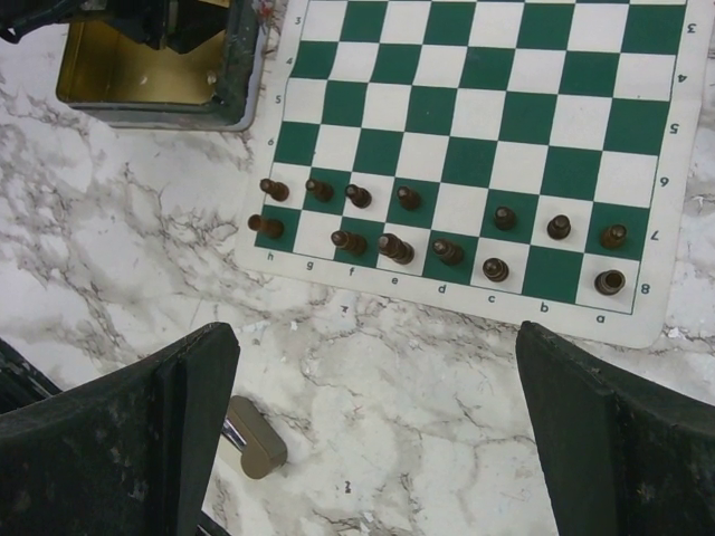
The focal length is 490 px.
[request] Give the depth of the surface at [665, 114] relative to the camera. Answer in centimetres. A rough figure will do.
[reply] About 32 cm.
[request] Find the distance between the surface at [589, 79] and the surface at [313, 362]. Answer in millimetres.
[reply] About 298 mm.
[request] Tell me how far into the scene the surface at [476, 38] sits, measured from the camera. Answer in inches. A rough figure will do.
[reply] About 15 in.
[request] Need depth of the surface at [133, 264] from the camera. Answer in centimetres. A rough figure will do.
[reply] About 47 cm.
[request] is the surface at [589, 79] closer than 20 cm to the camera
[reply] No.
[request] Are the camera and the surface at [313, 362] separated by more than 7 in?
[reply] Yes.
